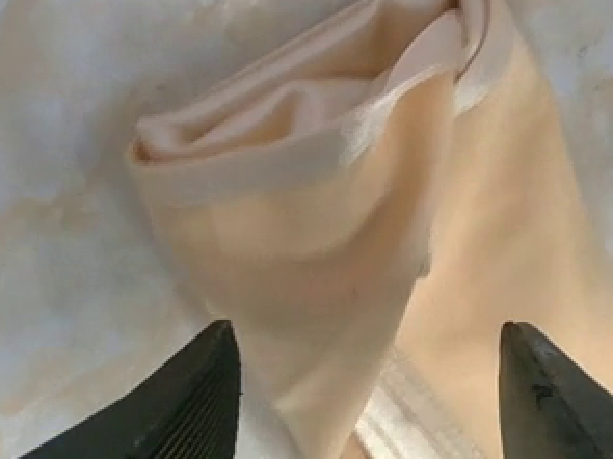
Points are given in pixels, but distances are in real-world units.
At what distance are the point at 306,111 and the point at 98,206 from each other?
0.041 metres

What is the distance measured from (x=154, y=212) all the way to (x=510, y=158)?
75mm

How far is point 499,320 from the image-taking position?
7.82 inches

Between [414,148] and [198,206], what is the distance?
0.122ft

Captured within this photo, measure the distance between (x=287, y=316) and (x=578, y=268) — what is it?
0.273 feet

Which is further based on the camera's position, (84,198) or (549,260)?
(549,260)

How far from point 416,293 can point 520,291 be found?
0.027m

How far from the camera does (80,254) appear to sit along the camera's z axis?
0.162 meters

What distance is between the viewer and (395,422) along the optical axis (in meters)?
0.203

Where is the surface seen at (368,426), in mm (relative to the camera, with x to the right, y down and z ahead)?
(14, 44, 199)

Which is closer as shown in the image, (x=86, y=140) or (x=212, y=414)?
(x=212, y=414)

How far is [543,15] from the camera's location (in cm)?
19.4

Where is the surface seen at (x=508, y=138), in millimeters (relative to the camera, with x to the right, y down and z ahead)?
(42, -19, 183)

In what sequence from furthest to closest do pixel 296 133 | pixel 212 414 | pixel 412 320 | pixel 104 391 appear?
pixel 412 320 > pixel 104 391 > pixel 296 133 > pixel 212 414

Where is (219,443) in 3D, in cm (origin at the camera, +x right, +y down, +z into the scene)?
(-1.2, 3.0, 12.6)

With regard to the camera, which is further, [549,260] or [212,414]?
[549,260]

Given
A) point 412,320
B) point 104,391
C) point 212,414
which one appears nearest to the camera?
point 212,414

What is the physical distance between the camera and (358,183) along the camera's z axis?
0.474 feet

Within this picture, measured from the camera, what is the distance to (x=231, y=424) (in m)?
0.137

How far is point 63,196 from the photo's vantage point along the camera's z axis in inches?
6.23

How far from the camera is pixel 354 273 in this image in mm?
154

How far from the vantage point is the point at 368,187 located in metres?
0.145

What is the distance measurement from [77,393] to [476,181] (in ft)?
0.288
